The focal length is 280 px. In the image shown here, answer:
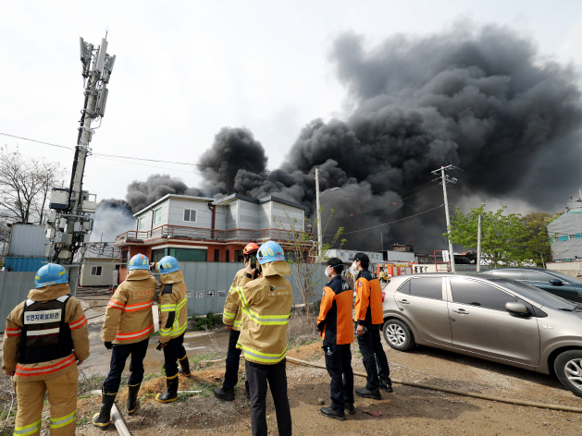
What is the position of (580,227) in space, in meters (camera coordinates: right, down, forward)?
(43.38, 1.51, 42.01)

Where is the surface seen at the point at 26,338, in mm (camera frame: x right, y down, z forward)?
(-2360, 1079, 2465)

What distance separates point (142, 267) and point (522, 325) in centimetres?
510

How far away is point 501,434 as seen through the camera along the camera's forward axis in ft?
9.01

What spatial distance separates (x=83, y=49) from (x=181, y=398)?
16.4 m

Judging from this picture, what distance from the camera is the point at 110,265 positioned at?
1061 inches

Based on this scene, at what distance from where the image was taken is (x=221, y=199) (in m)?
23.5

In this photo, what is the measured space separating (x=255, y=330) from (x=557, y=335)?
12.8 feet

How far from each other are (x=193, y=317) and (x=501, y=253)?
17.0 metres

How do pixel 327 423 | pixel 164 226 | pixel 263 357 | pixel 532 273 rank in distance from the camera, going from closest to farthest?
pixel 263 357
pixel 327 423
pixel 532 273
pixel 164 226

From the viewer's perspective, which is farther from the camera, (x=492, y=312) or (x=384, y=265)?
(x=384, y=265)

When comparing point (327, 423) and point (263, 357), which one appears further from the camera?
point (327, 423)

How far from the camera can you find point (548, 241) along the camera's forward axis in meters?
37.2

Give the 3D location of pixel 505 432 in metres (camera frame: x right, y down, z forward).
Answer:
(2.13, 2.14, 2.77)

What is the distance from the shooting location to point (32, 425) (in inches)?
95.5

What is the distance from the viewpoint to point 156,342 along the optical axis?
343 inches

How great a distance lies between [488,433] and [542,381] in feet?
6.38

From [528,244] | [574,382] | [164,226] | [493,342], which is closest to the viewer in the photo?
[574,382]

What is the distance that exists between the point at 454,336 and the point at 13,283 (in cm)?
1278

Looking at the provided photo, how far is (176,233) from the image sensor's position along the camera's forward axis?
2116cm

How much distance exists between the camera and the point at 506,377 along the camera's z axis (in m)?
4.04

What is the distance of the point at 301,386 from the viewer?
384 centimetres

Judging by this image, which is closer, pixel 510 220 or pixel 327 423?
pixel 327 423
